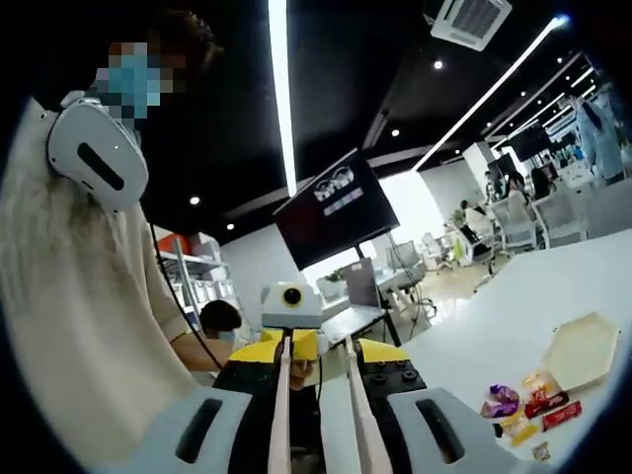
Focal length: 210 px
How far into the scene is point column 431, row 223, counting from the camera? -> 479.1 centimeters
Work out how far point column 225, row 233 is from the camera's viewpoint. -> 448.9 centimeters
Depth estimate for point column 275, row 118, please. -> 233.5 centimeters
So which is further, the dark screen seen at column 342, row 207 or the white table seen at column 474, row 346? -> The dark screen
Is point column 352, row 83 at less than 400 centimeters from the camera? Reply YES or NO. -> YES
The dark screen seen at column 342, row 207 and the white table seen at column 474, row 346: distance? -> 71.4 centimeters
